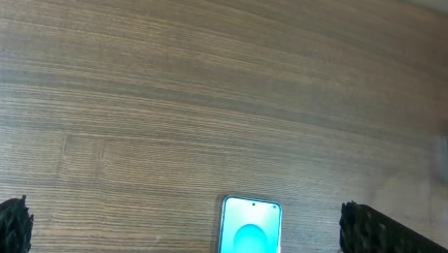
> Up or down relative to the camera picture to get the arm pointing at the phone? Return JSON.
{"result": "down"}
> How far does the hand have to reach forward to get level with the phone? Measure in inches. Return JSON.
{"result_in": 7.5}
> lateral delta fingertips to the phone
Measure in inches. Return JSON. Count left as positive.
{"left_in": -2.5}
